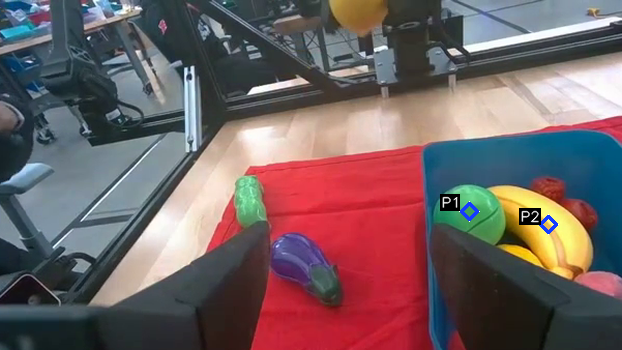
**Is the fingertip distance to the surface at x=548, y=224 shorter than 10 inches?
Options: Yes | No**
Yes

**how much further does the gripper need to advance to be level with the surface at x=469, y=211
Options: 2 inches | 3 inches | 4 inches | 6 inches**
4 inches

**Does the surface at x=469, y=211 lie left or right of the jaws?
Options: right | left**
right

